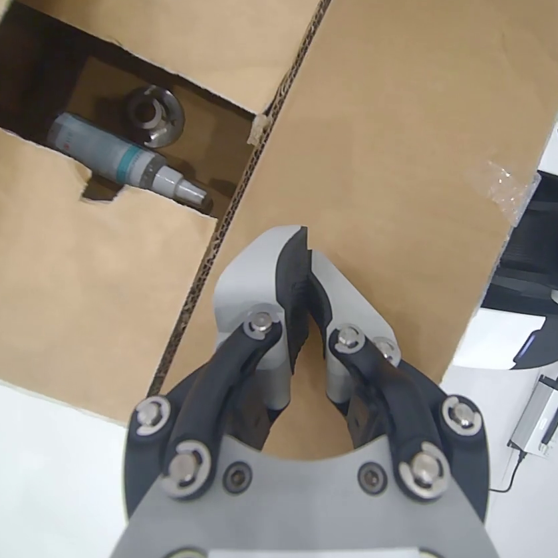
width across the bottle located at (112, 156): 3.4cm.
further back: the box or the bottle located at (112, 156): The bottle.
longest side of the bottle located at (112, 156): 13.9cm.
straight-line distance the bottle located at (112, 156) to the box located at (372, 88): 21.9cm.
